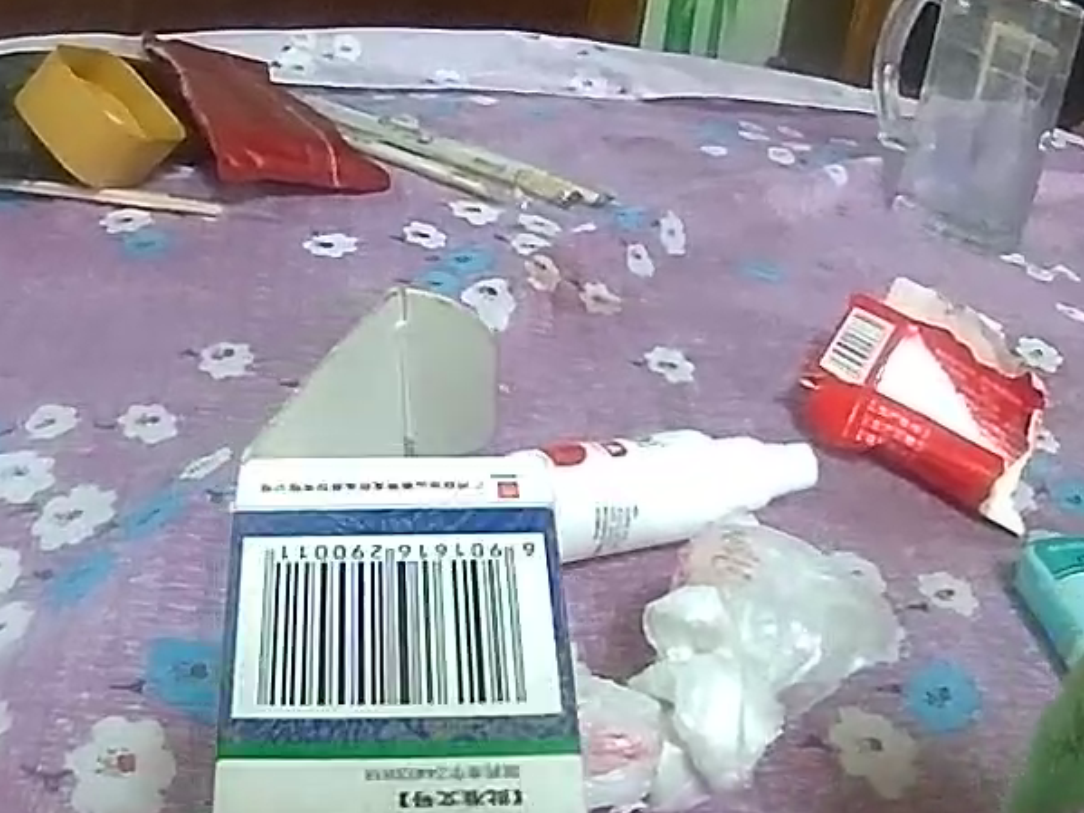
Figure out the length of the barcode at (399, 625). (in cm)
Answer "skip" if you can't see it.
roughly 3.1 cm
Where in the image do you see the white tube, and how far from the camera (in cm)? Answer "skip" if you can't see it.
(663, 491), 28.7 cm
